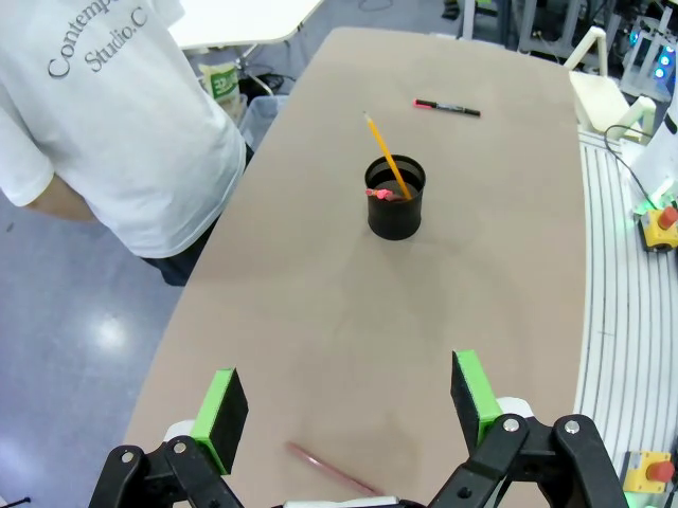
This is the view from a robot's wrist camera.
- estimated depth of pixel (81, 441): 136.7 cm
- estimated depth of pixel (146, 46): 51.4 cm
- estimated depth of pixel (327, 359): 50.8 cm
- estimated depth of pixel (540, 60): 74.8 cm
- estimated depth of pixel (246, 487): 43.8 cm
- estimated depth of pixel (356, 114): 70.6 cm
